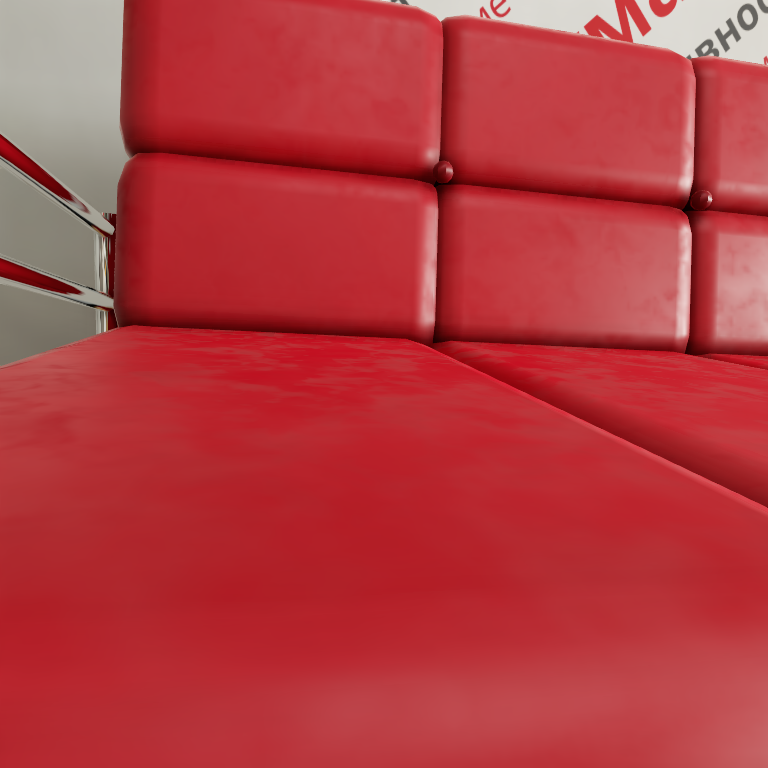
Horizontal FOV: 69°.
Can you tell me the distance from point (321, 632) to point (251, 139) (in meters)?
0.588

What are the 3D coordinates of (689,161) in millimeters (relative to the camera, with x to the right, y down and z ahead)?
(378, -275, 693)

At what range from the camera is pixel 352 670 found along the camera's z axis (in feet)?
0.315

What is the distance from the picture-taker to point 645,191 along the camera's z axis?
683 mm

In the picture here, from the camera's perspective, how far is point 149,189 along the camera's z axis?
22.35 inches

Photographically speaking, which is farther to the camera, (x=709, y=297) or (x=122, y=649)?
(x=709, y=297)

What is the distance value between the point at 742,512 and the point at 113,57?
3.727 feet

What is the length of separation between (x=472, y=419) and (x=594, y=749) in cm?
17.4

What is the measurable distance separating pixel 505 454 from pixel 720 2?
1.363 m

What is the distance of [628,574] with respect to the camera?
126mm

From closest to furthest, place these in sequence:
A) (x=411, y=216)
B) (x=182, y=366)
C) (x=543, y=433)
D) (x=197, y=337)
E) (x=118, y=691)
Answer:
(x=118, y=691) < (x=543, y=433) < (x=182, y=366) < (x=197, y=337) < (x=411, y=216)

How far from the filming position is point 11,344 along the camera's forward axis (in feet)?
3.304

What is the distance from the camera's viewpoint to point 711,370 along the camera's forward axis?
0.521 meters

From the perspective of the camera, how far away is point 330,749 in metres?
0.088

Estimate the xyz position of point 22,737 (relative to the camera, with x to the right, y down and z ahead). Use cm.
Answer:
(-5.3, 5.2, 8.2)

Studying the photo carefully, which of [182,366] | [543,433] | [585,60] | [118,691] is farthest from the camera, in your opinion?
[585,60]

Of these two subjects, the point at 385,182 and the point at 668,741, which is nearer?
the point at 668,741

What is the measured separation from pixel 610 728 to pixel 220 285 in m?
0.550

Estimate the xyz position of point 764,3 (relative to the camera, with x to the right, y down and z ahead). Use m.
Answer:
(0.775, -0.775, 1.141)

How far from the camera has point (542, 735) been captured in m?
0.094

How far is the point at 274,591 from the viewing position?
0.110 meters

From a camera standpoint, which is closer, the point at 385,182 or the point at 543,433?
the point at 543,433

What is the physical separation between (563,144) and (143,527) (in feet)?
2.183
